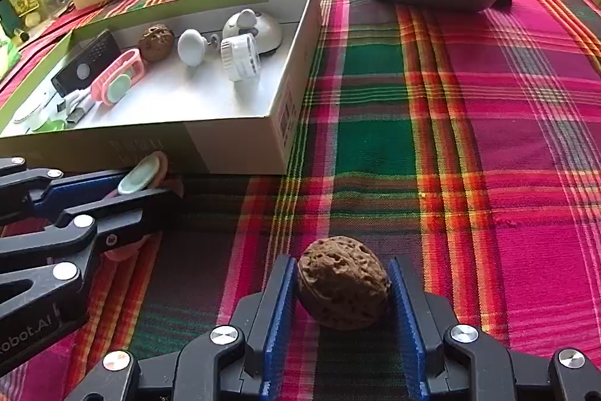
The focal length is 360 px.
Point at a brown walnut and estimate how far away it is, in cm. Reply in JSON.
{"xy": [343, 280], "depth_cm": 10.0}
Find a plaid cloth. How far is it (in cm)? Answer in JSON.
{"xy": [547, 163], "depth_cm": 15.1}
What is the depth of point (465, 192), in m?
0.146
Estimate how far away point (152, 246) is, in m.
0.142
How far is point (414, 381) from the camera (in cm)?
7.2
